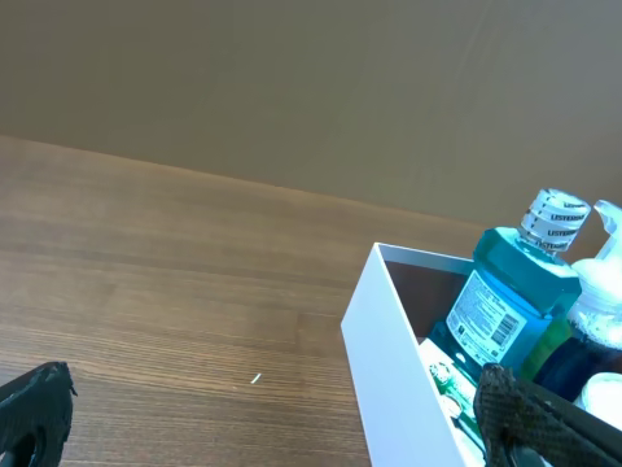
how far is the bottle @ (521, 291) in front of gripper along the direction its pointing
Answer in a sentence.
Answer: Depth-wise, along the approach, the bottle @ (521, 291) lies in front of the fingers by 17.2 centimeters.
Tell me how far the end effector's fingertips are from the box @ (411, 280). Answer in a sentence.
Answer: From the end effector fingertips to the box it is 29.0 centimeters.
Where does the bottle @ (521, 291) sit laterally compared with the fingertips? Answer in a sentence.
Answer: The left/right displacement of the bottle @ (521, 291) relative to the tool tip is 17.0 centimeters to the right.
